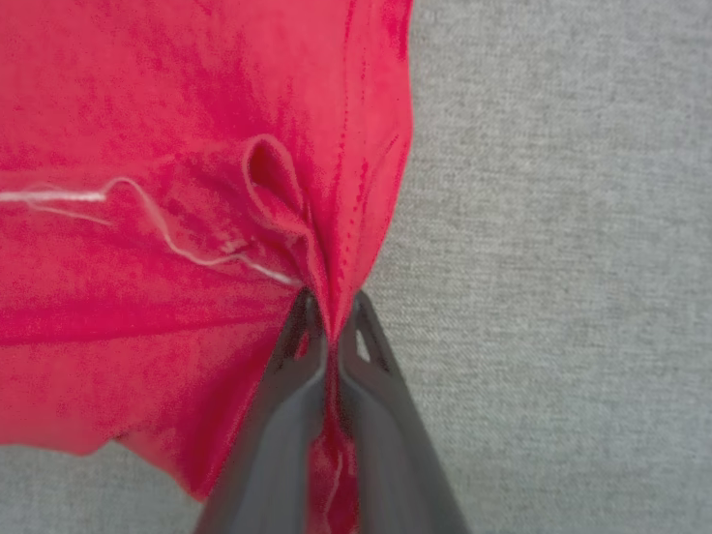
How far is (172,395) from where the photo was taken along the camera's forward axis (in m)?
0.113

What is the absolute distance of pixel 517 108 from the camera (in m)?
0.126

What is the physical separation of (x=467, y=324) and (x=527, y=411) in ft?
0.090

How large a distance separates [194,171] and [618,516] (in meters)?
0.141

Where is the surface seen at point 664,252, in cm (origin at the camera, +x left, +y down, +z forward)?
(-8.1, -0.4, 13.0)

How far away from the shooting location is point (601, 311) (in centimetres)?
12.9

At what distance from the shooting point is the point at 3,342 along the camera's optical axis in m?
0.110

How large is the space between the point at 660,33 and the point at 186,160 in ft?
0.428

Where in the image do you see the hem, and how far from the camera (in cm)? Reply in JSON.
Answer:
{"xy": [329, 294], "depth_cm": 10.3}

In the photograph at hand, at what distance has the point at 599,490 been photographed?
0.426 feet

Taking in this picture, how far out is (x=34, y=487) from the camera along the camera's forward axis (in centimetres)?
11.5

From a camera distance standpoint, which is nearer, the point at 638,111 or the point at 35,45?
the point at 35,45

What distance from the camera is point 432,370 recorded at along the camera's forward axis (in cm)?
12.5

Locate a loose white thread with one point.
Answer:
(159, 225)

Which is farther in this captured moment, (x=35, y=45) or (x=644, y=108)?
(x=644, y=108)

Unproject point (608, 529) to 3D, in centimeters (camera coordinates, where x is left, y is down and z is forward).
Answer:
(-6.6, 6.9, 13.0)

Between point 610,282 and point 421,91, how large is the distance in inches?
2.76

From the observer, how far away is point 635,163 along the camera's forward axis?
0.425ft
